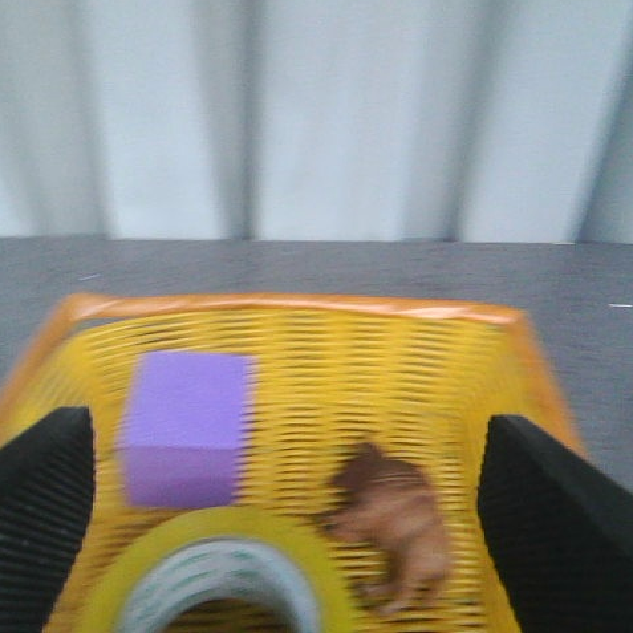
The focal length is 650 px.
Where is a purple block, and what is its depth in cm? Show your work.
Location: (186, 408)
Opposite edges: (179, 506), (189, 352)
Size in pixels = √((189 − 179)² + (506 − 352)²) = 154 px
Actual size ≈ 8.2 cm
Distance = focal length × actual size / size in pixels = 650 × 8.2 / 154 = 34.6 cm
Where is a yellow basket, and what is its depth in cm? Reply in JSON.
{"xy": [414, 374], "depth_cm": 41.5}
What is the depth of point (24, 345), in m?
0.48
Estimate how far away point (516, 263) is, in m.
0.56
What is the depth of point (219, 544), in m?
0.29
